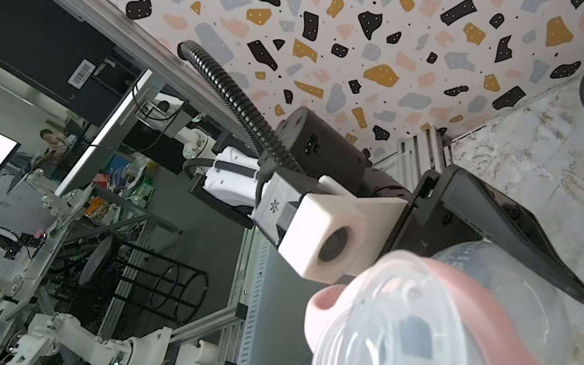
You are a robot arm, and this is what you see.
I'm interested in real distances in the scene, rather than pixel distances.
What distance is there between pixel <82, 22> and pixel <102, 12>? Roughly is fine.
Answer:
roughly 179 mm
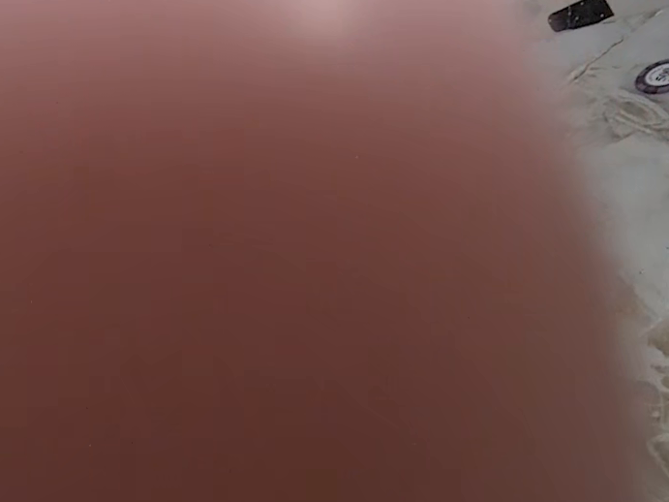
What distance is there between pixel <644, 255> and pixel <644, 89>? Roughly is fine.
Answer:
roughly 180 mm
